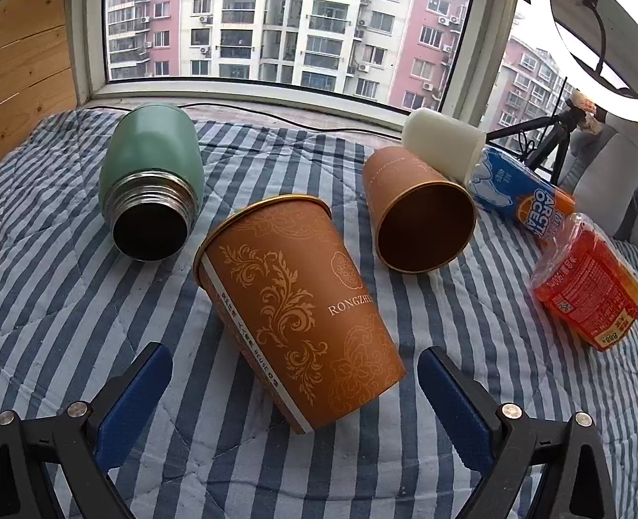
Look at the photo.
Q: What's the distance from my viewpoint to the patterned cup seen at (301, 310)? Measure in inches. Digits only.
A: 4.1
Q: The surface at (228, 91) is how far from the blue packet seen at (520, 195)? Measure in inches. Digits only.
A: 17.3
Q: whether the blue packet seen at (520, 195) is farther from the viewer than the green flask seen at (151, 190)
A: Yes
Q: Along the camera's optical axis, how much farther is the surface at (415, 89) than the plain copper cup seen at (421, 214)? Measure in inches. Digits only.
A: 8.3
Q: Check whether the distance from the camera to the white roll seen at (443, 146) is below 20 inches.
A: Yes
Q: Tell me if the surface at (228, 91) is beyond 7 inches from the camera.
A: Yes
